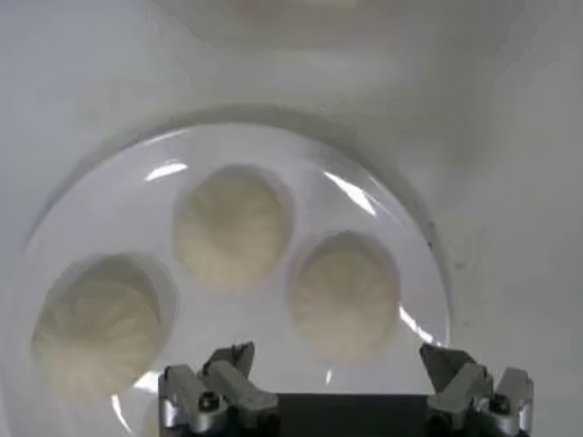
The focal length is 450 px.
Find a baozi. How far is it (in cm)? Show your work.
Location: (345, 295)
Endpoints: (306, 339), (389, 256)
Size in pixels = sqrt((389 - 306)^2 + (339 - 256)^2) = 117 px
Physical size: about 9.0 cm
Distance from the camera = focal length * physical size / size in pixels = 450 * 9.0 / 117 = 34.6 cm
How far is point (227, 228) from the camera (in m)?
0.332
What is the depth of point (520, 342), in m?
0.360
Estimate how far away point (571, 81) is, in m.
0.380
